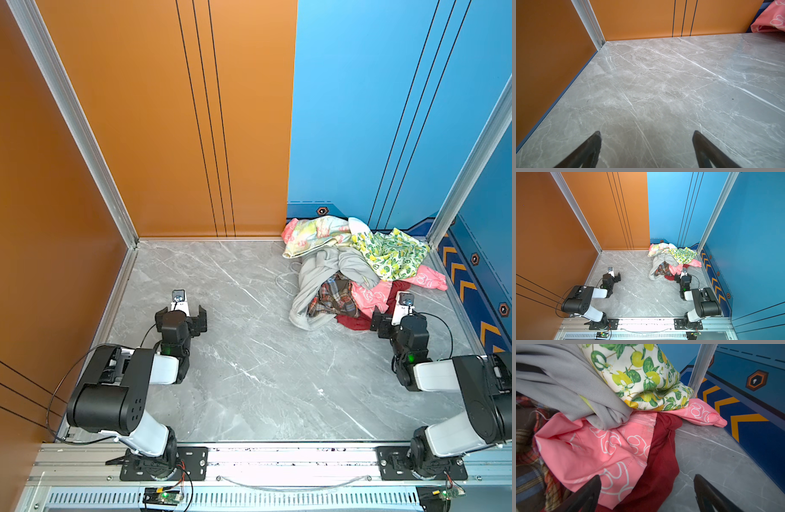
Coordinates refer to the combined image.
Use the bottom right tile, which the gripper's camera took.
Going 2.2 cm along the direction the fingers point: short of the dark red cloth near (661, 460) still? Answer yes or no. Yes.
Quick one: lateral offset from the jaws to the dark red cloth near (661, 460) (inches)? Right by 1.0 in.
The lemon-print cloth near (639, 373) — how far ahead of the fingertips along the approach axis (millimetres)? 91 mm.
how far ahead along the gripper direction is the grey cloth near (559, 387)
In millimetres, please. 73 mm.
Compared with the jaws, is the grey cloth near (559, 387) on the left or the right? Left.
